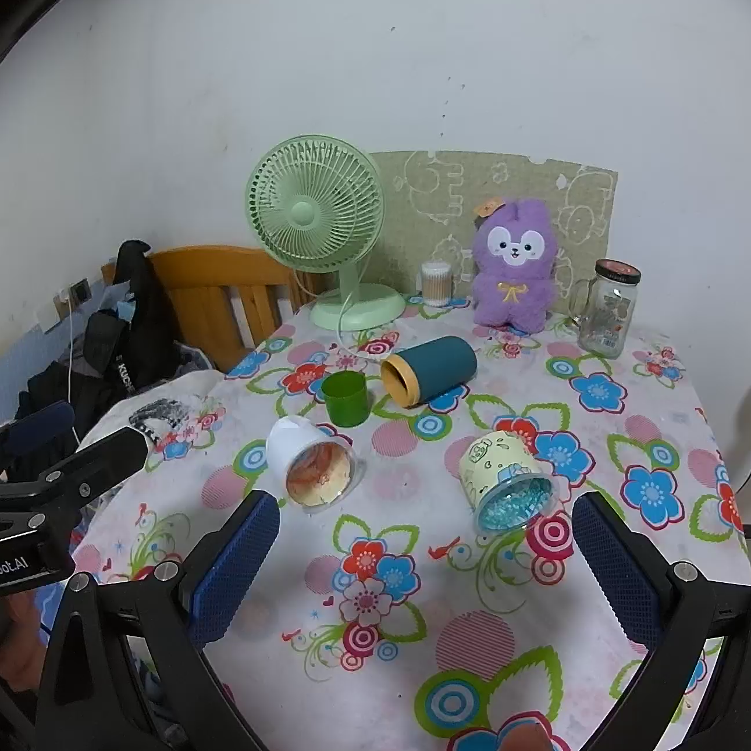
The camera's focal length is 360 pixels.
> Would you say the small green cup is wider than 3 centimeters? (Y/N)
Y.
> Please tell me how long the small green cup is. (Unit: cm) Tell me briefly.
Maybe 6.8 centimeters.
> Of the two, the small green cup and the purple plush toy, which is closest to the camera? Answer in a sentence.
The nearer one is the small green cup.
